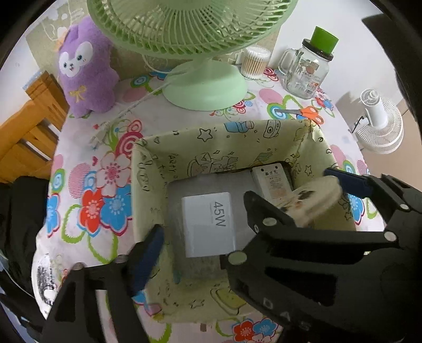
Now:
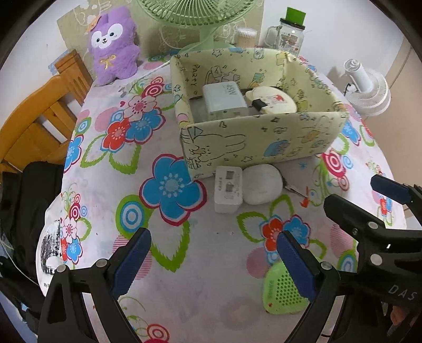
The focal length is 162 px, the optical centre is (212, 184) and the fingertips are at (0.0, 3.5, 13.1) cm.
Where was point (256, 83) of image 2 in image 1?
[259, 162]
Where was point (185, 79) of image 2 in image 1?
[160, 167]
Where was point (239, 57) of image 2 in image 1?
[241, 137]
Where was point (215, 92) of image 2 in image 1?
[196, 218]
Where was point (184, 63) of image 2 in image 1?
[155, 152]
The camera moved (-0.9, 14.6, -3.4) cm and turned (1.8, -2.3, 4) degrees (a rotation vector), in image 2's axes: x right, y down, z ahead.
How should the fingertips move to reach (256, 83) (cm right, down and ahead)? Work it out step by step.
Same point in image 1: (259, 162)
Lens distortion: too large to triangulate
Estimated depth ≈ 23.1 cm
Right of the camera ≈ 7.4 cm
Down from the camera ≈ -17.1 cm
Offset = (right, down, depth) − fingertips = (7.4, -17.1, 23.1) − (0.0, 3.5, 13.1) = (7.4, -20.6, 10.0) cm
Between the fingers? no
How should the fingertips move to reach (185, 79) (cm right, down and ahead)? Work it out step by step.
Same point in image 1: (160, 167)
Lens distortion: too large to triangulate
Estimated depth ≈ 20.3 cm
Right of the camera ≈ -4.0 cm
Down from the camera ≈ -15.7 cm
Offset = (right, down, depth) − fingertips = (-4.0, -15.7, 20.3) − (0.0, 3.5, 13.1) = (-4.0, -19.2, 7.2) cm
Between the fingers? no
